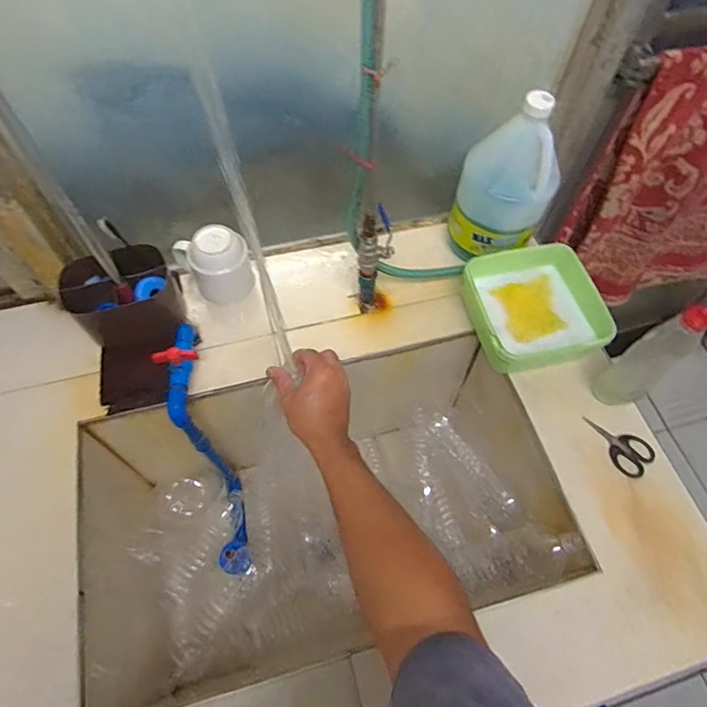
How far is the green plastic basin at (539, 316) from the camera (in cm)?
80.1
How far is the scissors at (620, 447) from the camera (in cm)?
73.2
